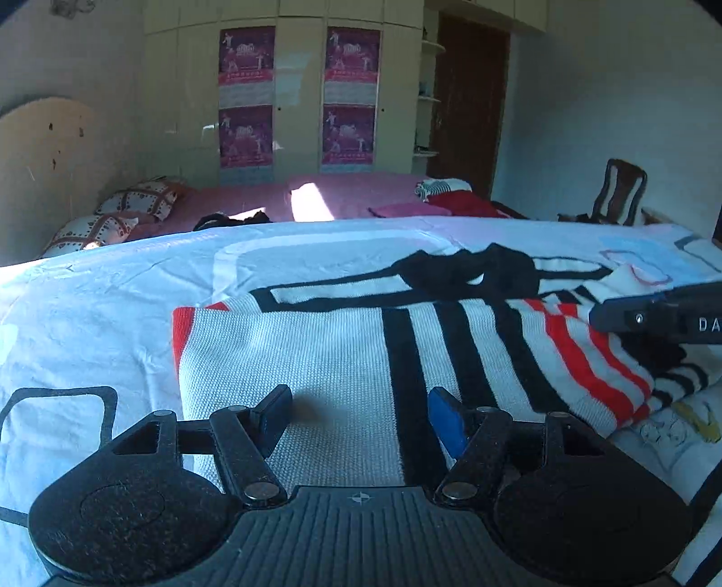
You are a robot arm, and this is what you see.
Tell me the distance from the viewpoint to the black collar seen at (469, 271).
1.0 ft

If you stretched a string from pixel (384, 100) straight to the black collar seen at (469, 271), how long would it be?
7.9 ft

Give the 3D distance separating the white patterned bedsheet seen at (90, 307) and the small white knit sweater seen at (316, 347).
0.7 ft

How far does pixel (263, 63) sit from the chair seen at (618, 194)?
8.8 ft

Okay, pixel (650, 272) versus the white patterned bedsheet seen at (90, 307): which one's closer to the camera?
the white patterned bedsheet seen at (90, 307)

Measure how far pixel (376, 110) and pixel (359, 101) are from each other.
0.5 ft

Estimate depth: the small white knit sweater seen at (316, 347).
0.6 ft

